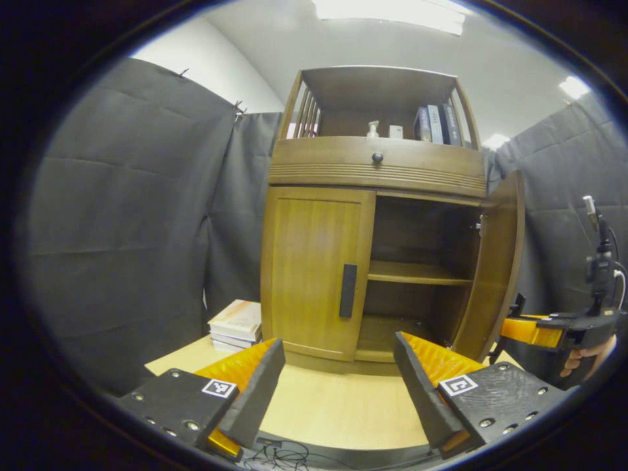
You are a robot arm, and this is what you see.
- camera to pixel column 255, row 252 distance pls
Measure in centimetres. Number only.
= 112.4
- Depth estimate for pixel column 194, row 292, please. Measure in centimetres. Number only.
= 97.2
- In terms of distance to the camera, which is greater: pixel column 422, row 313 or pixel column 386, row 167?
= pixel column 422, row 313
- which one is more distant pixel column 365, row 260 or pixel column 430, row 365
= pixel column 365, row 260
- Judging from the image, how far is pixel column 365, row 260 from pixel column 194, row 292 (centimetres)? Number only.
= 96.2
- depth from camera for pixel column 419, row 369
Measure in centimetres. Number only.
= 8.2
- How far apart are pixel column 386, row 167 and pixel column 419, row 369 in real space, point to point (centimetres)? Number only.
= 48.0
